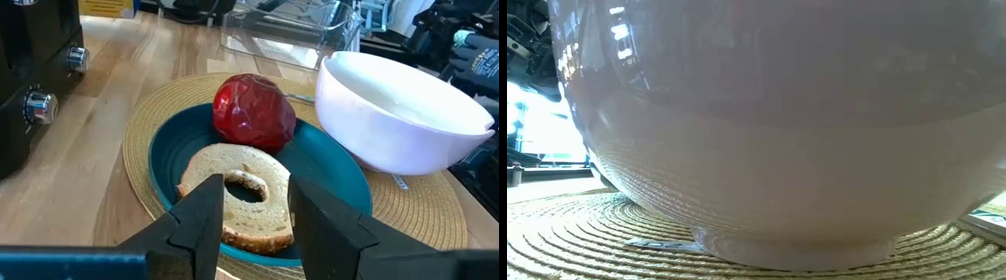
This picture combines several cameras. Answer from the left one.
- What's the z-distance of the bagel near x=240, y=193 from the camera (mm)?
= 259
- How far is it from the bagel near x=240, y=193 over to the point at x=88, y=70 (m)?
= 0.283
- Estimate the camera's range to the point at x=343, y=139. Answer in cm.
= 32.6
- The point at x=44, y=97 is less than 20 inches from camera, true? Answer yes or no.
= yes
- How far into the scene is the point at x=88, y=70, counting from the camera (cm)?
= 39.1
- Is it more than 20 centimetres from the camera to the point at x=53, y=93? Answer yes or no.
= yes
